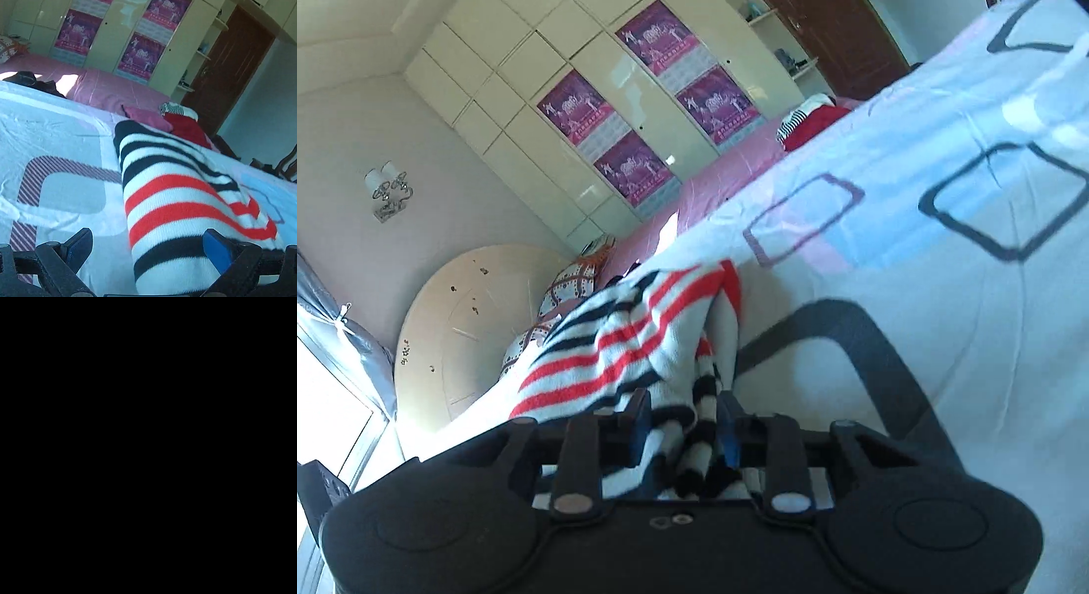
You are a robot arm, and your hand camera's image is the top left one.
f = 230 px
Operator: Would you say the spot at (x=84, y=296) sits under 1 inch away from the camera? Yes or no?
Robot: no
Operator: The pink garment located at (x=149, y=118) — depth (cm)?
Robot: 122.2
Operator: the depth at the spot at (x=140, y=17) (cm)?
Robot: 213.7
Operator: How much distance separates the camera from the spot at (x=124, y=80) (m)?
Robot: 1.920
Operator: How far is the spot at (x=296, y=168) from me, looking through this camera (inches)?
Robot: 83.5
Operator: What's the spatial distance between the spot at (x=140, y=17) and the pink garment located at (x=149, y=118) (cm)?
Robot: 154.6
